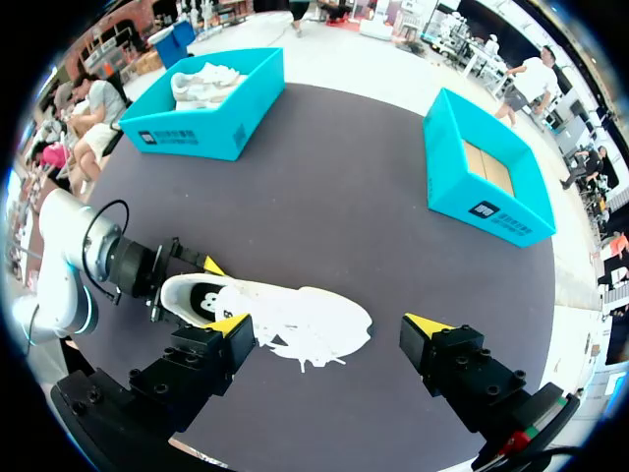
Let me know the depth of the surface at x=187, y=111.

around 243mm

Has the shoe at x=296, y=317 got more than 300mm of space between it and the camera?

nope

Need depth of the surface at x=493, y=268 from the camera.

around 369mm

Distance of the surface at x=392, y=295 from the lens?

around 333mm

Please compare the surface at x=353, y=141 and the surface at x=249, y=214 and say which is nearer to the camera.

the surface at x=249, y=214

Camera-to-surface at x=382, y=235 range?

around 362mm

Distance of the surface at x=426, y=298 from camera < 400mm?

yep

